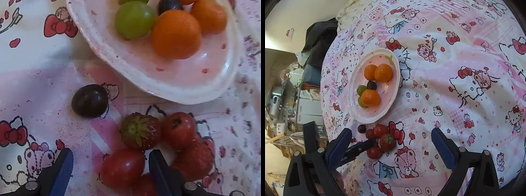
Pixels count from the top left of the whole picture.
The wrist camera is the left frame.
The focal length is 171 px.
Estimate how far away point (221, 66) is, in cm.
15.0
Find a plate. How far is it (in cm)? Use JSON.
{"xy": [214, 95], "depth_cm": 13.2}
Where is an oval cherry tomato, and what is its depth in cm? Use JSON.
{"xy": [123, 167], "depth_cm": 11.1}
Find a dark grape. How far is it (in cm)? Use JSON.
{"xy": [90, 101], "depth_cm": 11.3}
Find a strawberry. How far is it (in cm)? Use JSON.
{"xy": [140, 131], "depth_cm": 11.6}
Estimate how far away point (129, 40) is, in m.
0.13
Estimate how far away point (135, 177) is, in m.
0.11
